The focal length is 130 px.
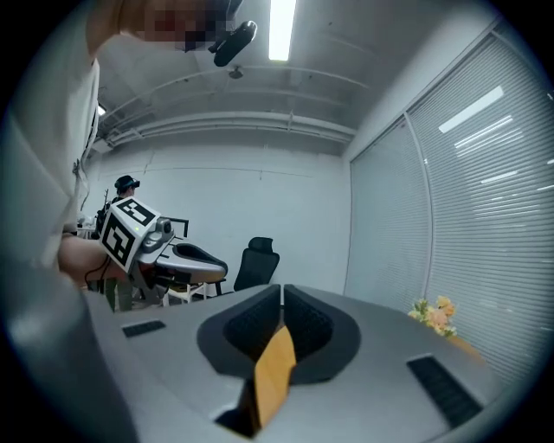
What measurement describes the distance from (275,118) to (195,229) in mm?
2009

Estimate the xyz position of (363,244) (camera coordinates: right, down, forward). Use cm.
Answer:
(97.7, 29.7, 138.8)

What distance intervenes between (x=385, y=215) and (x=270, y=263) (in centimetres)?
129.7

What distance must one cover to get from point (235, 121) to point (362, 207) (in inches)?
82.70

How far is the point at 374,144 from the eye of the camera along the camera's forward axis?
1.211 metres

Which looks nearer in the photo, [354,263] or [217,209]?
[354,263]

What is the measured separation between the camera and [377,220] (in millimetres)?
1184

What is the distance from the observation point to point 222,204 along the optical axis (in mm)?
1887

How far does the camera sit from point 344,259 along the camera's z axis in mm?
1736

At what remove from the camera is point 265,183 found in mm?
1945

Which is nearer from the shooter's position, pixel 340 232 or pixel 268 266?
pixel 268 266

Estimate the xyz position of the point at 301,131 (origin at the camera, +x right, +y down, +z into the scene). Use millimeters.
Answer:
(303, -1291, 1679)

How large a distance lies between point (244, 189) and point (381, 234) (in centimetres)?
186.2

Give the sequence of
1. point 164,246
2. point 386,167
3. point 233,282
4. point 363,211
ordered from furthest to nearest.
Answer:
1. point 233,282
2. point 363,211
3. point 386,167
4. point 164,246

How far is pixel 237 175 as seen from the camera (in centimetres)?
194.6

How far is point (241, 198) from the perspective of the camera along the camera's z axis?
6.258 feet

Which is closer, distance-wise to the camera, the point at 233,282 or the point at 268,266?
the point at 268,266

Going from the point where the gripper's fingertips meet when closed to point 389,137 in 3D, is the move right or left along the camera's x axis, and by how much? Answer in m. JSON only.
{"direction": "right", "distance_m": 1.111}

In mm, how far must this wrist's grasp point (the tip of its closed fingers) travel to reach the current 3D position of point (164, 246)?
178

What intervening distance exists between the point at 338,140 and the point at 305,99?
0.973m

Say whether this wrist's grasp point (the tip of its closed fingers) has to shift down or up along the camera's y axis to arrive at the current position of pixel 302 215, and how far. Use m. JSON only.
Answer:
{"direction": "up", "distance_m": 0.106}

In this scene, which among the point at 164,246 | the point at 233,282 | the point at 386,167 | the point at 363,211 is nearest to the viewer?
the point at 164,246

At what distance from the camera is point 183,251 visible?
19.5 cm

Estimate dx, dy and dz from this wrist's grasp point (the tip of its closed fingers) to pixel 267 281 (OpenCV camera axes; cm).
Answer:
(-12.8, 59.7, 117.6)

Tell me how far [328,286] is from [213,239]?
6.221 ft

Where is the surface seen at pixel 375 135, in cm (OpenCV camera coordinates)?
(106.9, -95.5, 113.4)

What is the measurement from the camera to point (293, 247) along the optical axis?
6.096ft
